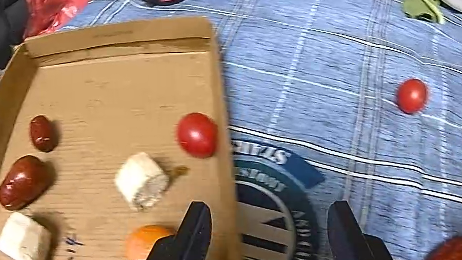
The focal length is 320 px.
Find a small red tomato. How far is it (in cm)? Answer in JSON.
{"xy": [197, 133], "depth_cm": 21.2}
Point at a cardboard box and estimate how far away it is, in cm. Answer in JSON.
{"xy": [117, 89], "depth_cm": 26.1}
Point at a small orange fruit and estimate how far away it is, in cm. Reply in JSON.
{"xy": [143, 239], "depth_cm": 16.1}
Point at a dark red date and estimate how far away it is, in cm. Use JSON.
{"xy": [456, 256], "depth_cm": 17.3}
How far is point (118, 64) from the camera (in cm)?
28.0
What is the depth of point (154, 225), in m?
0.173
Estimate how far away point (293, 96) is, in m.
0.277
